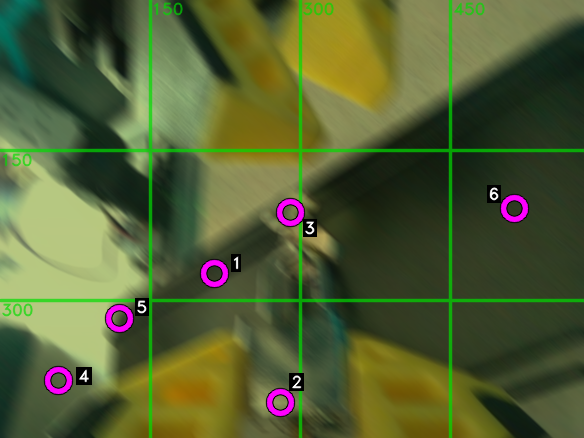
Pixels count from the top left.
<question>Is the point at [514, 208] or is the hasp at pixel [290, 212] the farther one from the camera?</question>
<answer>The hasp at pixel [290, 212].</answer>
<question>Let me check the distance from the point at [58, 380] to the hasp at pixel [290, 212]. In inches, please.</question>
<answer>20.8 inches.</answer>
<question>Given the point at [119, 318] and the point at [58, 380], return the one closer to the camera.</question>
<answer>The point at [119, 318].</answer>
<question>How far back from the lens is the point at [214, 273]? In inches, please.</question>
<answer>5.8 inches.</answer>
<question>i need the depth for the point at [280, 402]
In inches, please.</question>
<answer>3.1 inches.</answer>
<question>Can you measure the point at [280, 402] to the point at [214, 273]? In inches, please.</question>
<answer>3.0 inches.</answer>
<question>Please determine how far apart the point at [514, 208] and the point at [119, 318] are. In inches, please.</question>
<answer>6.6 inches.</answer>
